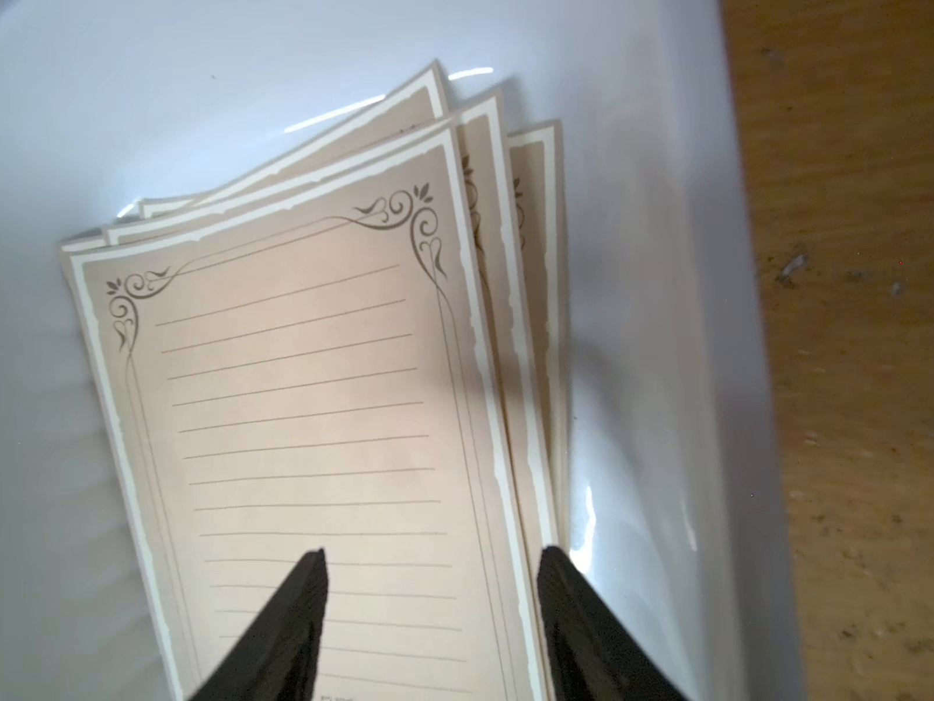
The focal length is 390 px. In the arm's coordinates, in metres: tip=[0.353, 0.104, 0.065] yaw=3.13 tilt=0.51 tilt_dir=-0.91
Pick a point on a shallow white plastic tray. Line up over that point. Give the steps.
Shallow white plastic tray: at (70, 108)
Going straight down, the gripper lands at: (469, 488)
Error right in the image ≈ -0.134 m
Error up in the image ≈ 0.124 m
Image right, in the arm's axes = (cos(yaw), sin(yaw)) = (cos(3.13), sin(3.13)) = (-1.000, 0.012)
Image up, in the arm's axes = (-sin(yaw), cos(yaw)) = (-0.012, -1.000)
Move = error right × image right + error up × image up = -0.134 × (-1.000, 0.012) + 0.124 × (-0.012, -1.000) = (0.133, -0.126) m
Goal = tip + move = (0.353, 0.104) + (0.133, -0.126) = (0.486, -0.022) m
Distance to move = √(0.133² + (-0.126)²) = 0.183 m
Already lined up (within 0.02 m)? 0.183 ≥ 0.02, so no
